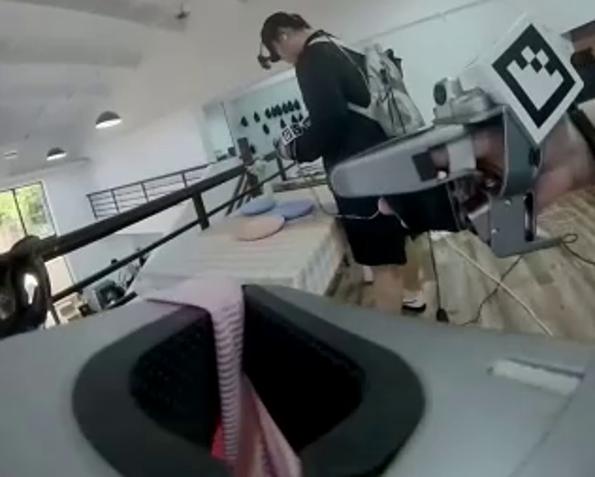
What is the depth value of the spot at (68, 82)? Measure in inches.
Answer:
169.7 inches
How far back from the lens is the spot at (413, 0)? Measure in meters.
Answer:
3.142 meters
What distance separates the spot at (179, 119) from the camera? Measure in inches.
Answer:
211.6 inches
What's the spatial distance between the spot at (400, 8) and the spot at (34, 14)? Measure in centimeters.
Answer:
548.9 centimeters
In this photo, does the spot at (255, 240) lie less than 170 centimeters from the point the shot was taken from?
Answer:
yes
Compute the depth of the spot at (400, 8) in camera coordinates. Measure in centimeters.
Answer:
324.7 centimeters
